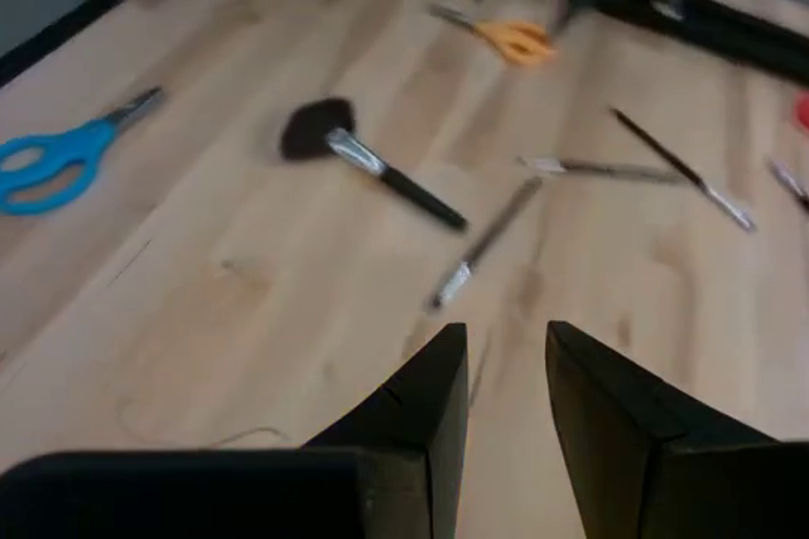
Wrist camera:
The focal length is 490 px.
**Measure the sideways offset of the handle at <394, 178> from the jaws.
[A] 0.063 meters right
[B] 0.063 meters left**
[B]

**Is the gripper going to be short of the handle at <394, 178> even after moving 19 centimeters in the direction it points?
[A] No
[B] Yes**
[B]

